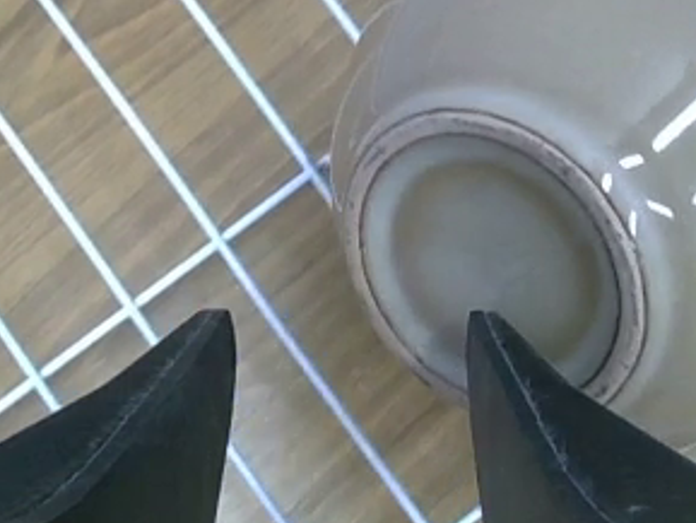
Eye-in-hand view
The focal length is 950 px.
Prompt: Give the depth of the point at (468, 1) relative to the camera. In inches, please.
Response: 5.8 inches

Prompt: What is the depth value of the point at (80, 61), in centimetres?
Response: 26.7 centimetres

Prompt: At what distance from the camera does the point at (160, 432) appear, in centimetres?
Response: 10.3 centimetres

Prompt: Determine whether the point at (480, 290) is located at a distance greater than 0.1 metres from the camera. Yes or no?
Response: yes

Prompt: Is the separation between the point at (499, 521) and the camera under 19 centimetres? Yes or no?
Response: yes

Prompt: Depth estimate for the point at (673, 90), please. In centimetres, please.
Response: 13.2 centimetres

